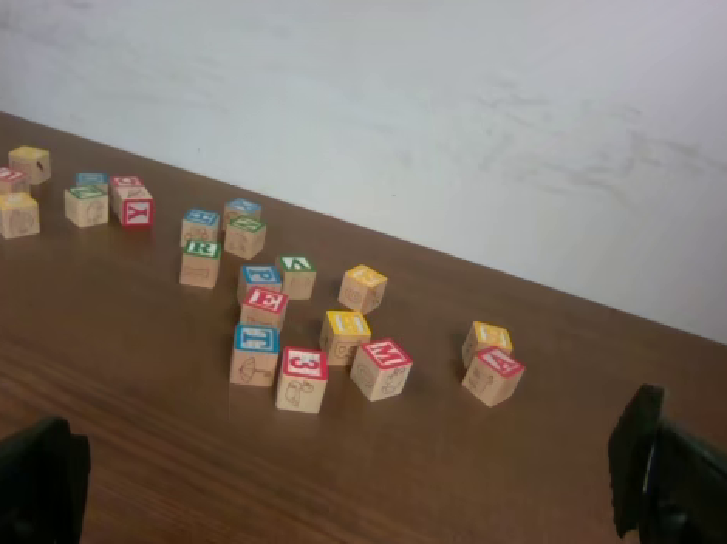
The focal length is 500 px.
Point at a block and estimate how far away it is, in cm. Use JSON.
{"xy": [303, 373], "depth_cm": 33.0}
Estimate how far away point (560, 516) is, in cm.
31.1
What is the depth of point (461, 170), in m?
0.578
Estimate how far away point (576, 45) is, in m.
0.499
